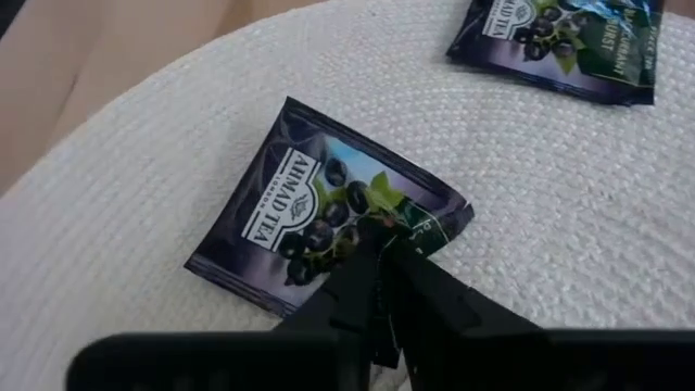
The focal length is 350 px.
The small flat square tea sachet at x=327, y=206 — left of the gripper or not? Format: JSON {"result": true}
